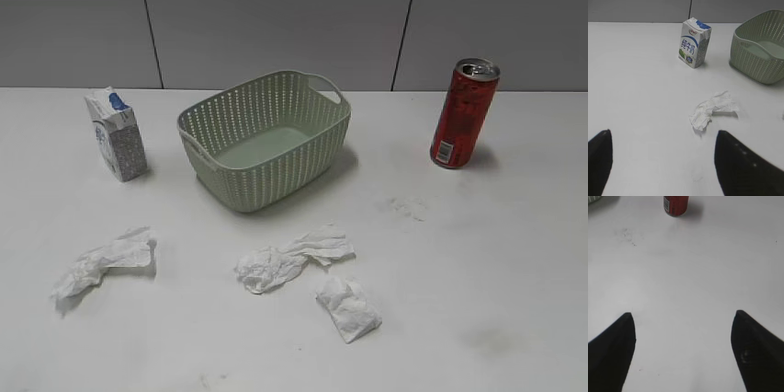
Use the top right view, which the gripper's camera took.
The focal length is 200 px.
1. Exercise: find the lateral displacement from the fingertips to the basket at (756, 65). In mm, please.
right: 219
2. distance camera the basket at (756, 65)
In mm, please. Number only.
466
